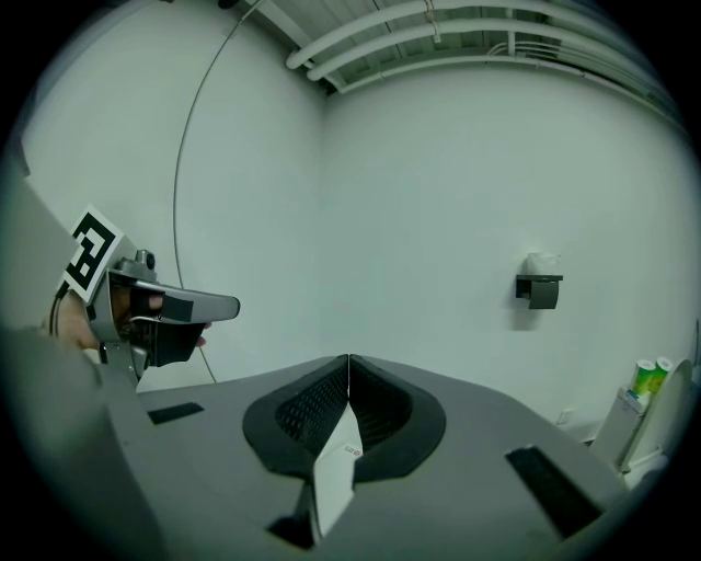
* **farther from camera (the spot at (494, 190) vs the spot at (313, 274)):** the spot at (313, 274)
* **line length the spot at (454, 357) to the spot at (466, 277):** 373 mm
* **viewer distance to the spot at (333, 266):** 965 mm
